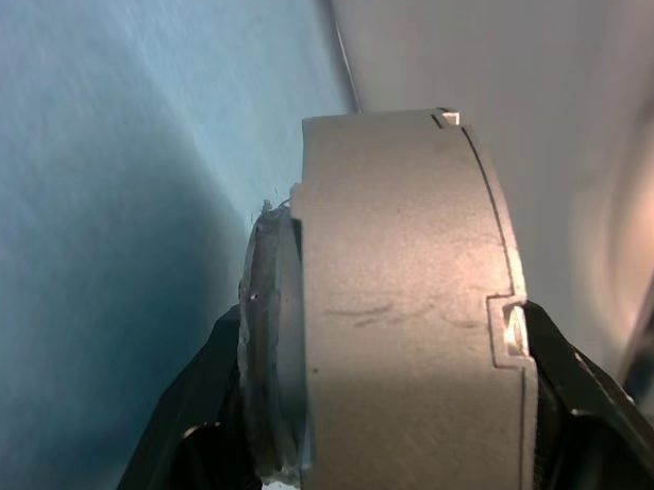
> The point at 123,122 from the housing at 403,307, distance?
A. 0.054 m
B. 0.092 m
B.
> The point at 151,74 is further than the lid at 264,382 by how much?
A. 0.015 m
B. 0.008 m
C. 0.059 m
D. 0.030 m
C.
> Measure how far the point at 130,121 and the lid at 264,382 are from each other.
A. 0.043 m
B. 0.166 m
C. 0.084 m
C.
> Give the 3D distance separating the point at 311,135 and the point at 70,309.
A. 0.060 m
B. 0.089 m
A.
> camera to the point at 123,122 longer than camera to the housing at 403,307?
A. Yes
B. No
A.
> I'd like to know the distance between the point at 91,345 and the point at 138,101.
A. 0.069 m
B. 0.036 m
C. 0.018 m
A.
